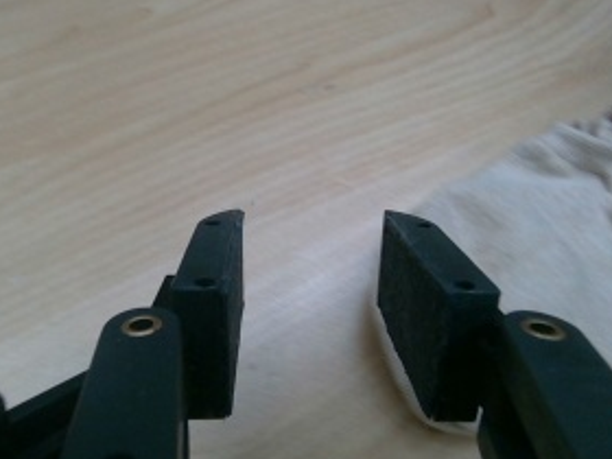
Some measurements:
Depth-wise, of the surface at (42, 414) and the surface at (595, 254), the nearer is the surface at (42, 414).
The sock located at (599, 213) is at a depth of 18.6 centimetres.
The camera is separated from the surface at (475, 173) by 20.0 centimetres.
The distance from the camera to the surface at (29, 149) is 19.1 centimetres.
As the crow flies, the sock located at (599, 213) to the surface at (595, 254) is 2.1 centimetres.
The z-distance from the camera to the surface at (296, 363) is 14.6 centimetres.
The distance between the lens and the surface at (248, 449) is 13.0 centimetres.
